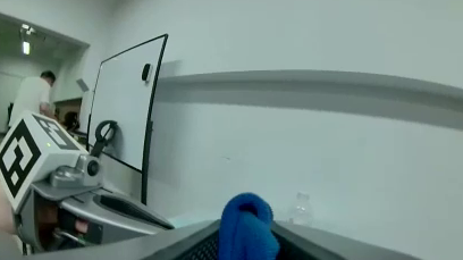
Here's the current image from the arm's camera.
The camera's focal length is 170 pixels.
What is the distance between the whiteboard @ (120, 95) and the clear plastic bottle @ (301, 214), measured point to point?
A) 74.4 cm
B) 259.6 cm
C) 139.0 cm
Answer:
C)
